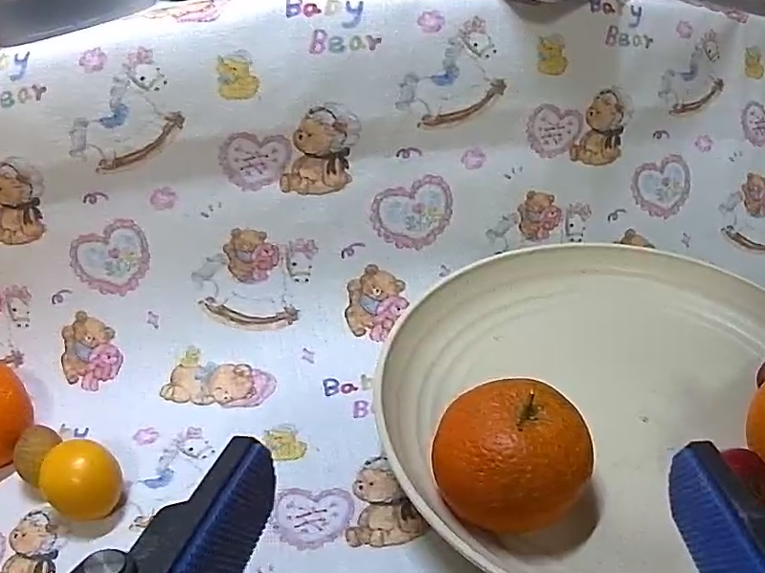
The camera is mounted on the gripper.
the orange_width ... 4.8 cm
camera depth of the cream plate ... 26.1 cm
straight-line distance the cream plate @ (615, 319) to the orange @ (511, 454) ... 12.1 cm
